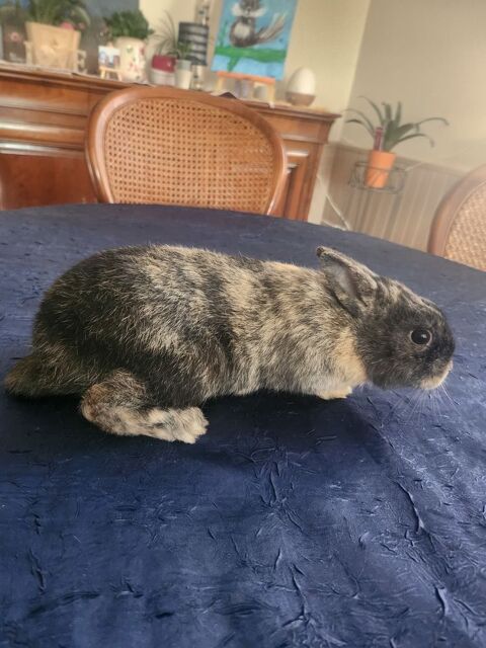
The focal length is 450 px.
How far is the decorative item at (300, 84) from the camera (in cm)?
189.9
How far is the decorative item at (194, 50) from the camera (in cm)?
171.5
